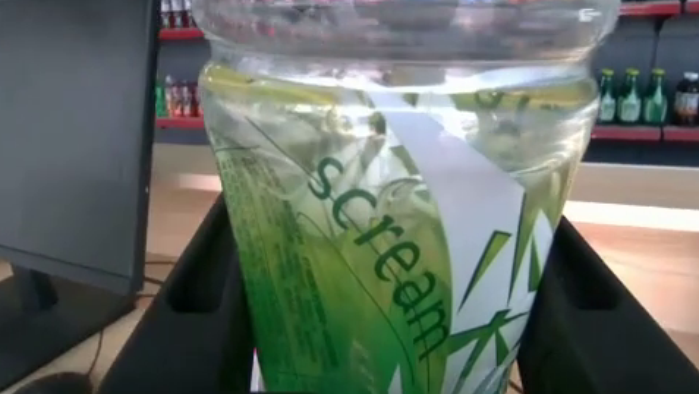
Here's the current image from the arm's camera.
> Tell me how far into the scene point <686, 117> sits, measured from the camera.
1706 millimetres or so.
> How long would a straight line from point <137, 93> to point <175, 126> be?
Just about 2013 millimetres.
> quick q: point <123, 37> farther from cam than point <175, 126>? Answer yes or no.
no
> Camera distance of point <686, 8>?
About 1595 millimetres from the camera.
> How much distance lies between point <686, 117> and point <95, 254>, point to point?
About 1949 millimetres apart.
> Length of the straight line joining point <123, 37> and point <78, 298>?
Looks like 363 millimetres.
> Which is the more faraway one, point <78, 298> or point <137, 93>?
Point <78, 298> is the farther one.
